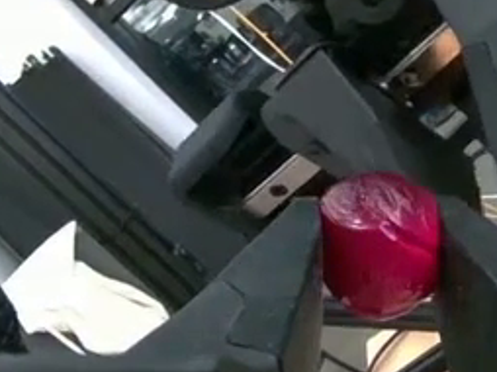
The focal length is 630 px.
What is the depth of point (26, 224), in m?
2.935
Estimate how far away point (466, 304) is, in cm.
8.2
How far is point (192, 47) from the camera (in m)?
3.769
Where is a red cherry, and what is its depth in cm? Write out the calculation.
Pixel: (378, 210)
Edge pixels: (379, 173), (379, 318)
Span in the image = 318 - 173 = 145 px
Real span ~ 2.3 cm
Distance from the camera = focal length * real span / span in the image = 630 * 2.3 / 145 = 10.0 cm
